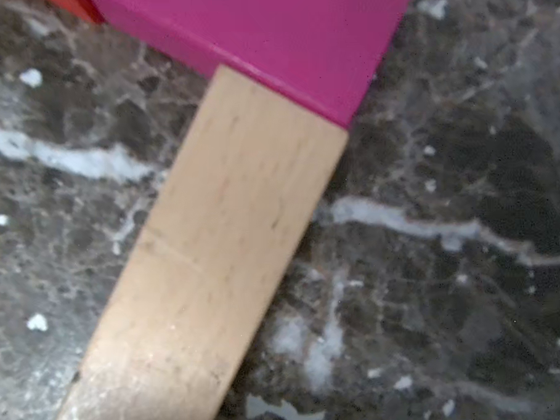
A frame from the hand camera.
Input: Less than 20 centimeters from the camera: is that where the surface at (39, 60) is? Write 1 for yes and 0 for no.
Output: 1
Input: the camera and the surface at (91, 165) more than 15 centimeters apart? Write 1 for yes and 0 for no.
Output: 0
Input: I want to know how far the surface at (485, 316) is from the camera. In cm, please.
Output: In this image, the depth of the surface at (485, 316) is roughly 9.7 centimeters.
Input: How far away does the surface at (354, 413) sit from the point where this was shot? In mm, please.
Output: Relative to the camera, the surface at (354, 413) sits at a depth of 93 millimeters.
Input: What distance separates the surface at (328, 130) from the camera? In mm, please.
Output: The distance from the camera to the surface at (328, 130) is 86 millimeters.
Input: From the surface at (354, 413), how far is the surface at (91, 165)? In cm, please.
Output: The estimated distance from the surface at (91, 165) to the surface at (354, 413) is 8.2 centimeters.
